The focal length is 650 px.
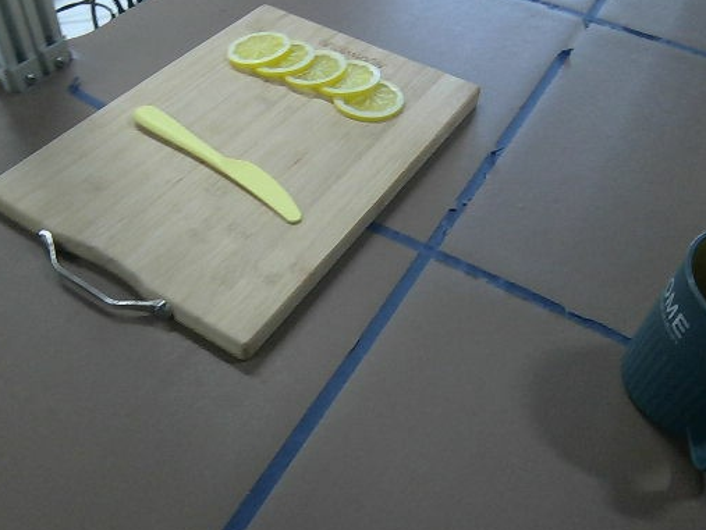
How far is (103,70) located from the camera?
0.581m

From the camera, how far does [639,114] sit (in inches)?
23.15

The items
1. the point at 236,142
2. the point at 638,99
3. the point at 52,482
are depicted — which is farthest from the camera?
the point at 638,99

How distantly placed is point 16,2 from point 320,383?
15.42 inches

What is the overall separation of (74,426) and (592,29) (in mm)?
618

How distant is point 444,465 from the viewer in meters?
0.354

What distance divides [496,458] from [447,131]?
0.286 m

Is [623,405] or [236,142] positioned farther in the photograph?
[236,142]

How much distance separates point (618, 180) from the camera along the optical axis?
1.726 ft

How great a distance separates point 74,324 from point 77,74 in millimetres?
277

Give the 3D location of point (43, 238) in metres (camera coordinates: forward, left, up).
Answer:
(0.433, 0.208, 0.018)

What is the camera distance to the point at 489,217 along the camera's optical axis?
0.488 meters

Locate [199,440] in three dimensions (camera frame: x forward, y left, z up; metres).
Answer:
(0.355, 0.085, -0.097)

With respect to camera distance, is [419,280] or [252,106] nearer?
[419,280]

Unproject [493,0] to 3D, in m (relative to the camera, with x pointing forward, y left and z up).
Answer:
(0.715, -0.152, 0.287)

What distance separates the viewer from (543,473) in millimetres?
355

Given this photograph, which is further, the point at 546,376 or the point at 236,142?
the point at 236,142

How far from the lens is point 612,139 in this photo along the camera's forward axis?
1.840 ft

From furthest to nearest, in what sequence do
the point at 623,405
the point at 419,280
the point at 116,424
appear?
the point at 419,280, the point at 623,405, the point at 116,424

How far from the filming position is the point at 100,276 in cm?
42.5

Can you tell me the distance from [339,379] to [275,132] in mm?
223

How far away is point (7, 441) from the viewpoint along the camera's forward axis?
347 millimetres

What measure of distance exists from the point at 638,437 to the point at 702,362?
67mm
